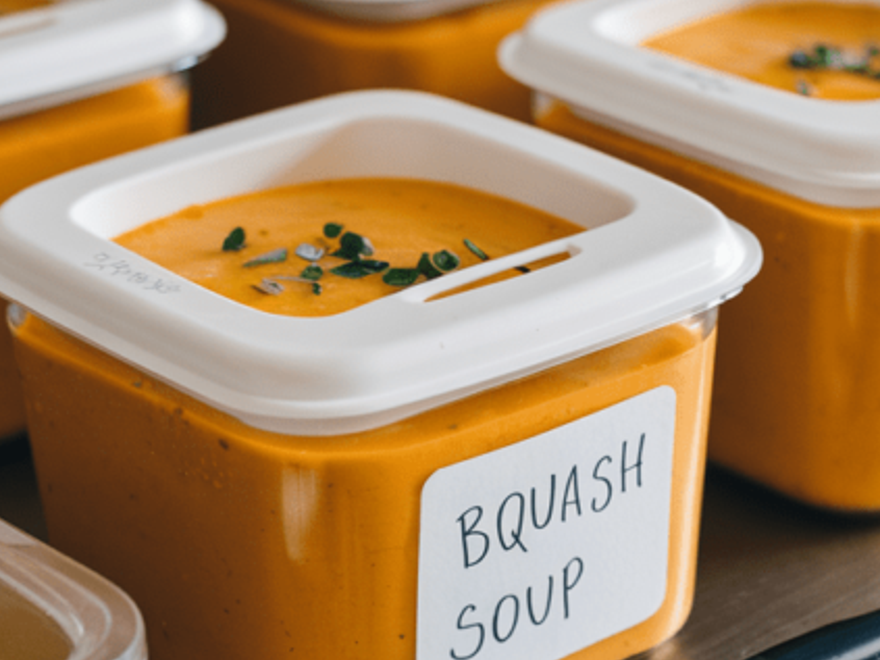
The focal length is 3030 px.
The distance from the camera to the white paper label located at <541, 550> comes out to 675 mm.
